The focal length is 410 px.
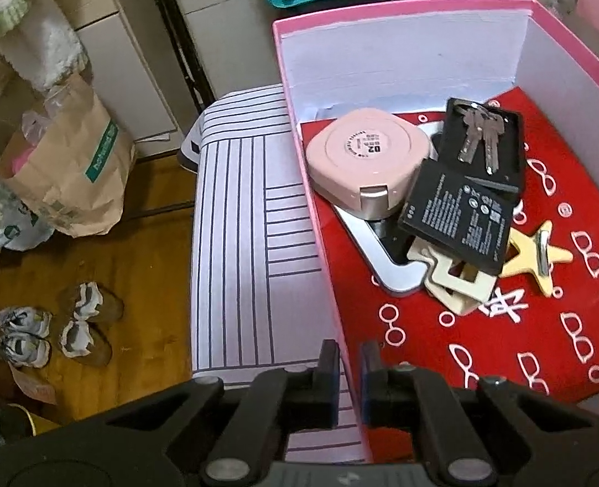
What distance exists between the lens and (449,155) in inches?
9.91

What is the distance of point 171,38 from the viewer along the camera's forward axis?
1096 mm

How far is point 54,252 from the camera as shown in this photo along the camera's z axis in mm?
1199

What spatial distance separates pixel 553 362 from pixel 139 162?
1327mm

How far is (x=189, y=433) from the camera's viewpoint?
0.07 m

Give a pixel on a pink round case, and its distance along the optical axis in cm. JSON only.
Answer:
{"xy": [368, 155], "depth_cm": 25.2}

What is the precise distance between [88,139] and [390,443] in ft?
3.19

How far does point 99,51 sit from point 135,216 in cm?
48.0

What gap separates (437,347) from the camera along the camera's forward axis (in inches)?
8.70

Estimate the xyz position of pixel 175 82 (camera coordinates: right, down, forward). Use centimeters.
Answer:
(-39.2, -49.4, 117.1)

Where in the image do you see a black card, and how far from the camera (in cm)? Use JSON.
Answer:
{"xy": [509, 129], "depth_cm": 26.3}

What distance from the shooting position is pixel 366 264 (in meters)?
0.25

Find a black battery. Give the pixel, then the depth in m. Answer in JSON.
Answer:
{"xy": [457, 211], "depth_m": 0.210}

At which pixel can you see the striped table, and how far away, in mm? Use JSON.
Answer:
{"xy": [246, 222], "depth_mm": 302}

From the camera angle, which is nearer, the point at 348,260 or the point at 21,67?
the point at 348,260

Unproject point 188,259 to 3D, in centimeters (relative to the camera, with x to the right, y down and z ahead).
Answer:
(-30.1, 4.1, 108.7)

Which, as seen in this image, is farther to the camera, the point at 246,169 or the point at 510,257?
the point at 246,169

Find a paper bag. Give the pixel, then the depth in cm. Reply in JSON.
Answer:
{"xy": [69, 172], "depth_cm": 84.2}

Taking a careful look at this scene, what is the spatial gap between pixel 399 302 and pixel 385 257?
0.095ft

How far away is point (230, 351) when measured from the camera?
0.833 feet

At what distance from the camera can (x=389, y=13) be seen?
25.2cm

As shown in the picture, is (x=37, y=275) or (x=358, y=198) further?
(x=37, y=275)

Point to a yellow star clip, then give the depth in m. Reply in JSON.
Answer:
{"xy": [540, 255], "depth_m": 0.219}
